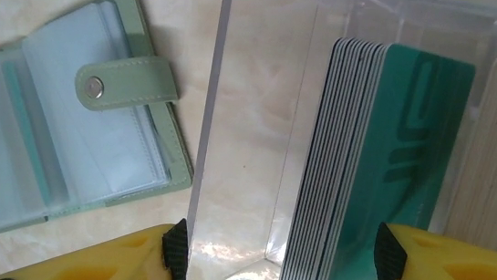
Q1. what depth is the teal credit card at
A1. roughly 9.1 cm

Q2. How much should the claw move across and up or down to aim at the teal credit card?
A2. 3.6 cm right; 3.8 cm up

